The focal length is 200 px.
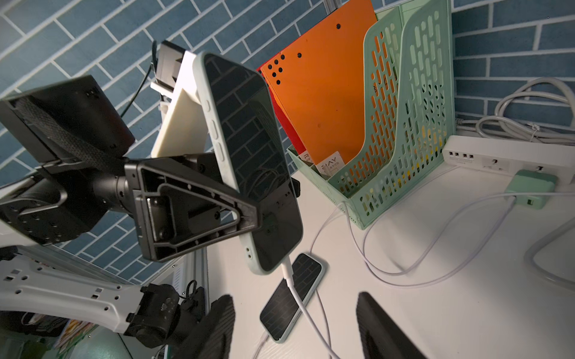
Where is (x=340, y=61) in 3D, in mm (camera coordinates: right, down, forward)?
(98, -226, 394)

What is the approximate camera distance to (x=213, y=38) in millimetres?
503

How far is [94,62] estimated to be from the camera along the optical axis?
0.442 m

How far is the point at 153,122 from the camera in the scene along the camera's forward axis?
0.530 m

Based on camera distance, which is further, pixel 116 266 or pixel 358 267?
pixel 116 266

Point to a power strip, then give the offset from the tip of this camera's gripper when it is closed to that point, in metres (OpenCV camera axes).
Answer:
(510, 155), offset (0.347, -0.096, 0.222)

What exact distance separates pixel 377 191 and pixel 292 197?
0.904 ft

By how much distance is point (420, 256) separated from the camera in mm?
332

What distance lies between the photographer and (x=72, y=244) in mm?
578

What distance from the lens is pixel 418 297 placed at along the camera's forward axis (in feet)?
0.979

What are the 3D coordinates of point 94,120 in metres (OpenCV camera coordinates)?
(-0.158, -0.050, 0.163)

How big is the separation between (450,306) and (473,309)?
24 millimetres

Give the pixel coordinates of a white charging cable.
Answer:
[288,270]

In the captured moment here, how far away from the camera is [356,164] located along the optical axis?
0.442 meters

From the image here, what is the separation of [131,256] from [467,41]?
101.0cm

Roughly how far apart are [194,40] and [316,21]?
336 mm

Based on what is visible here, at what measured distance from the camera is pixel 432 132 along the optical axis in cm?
37.8

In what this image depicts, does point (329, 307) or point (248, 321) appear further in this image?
point (248, 321)

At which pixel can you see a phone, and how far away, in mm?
(248, 161), 135 mm

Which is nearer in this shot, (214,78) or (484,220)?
(214,78)
